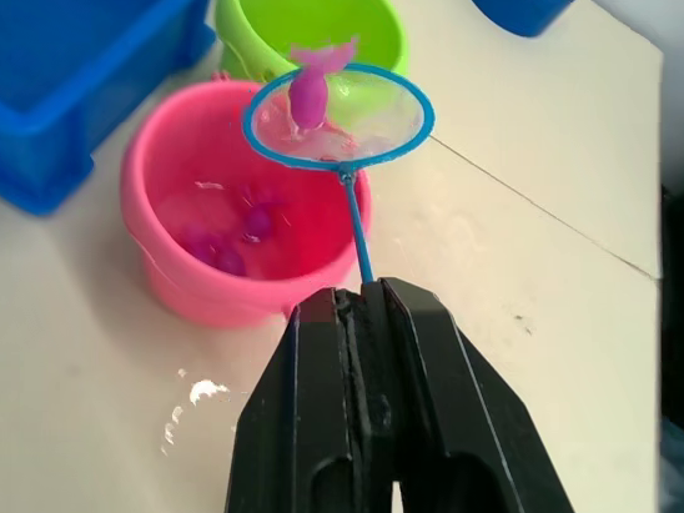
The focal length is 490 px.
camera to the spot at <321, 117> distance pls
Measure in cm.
I'd say 20.7 cm.
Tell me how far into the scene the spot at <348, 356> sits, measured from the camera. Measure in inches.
It's about 2.8 in away.
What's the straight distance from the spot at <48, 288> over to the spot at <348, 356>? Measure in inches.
That's roughly 9.5 in.
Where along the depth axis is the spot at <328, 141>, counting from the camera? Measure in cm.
Estimated at 20.4 cm.
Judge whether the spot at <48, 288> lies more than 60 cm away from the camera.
no
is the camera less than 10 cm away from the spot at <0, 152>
no
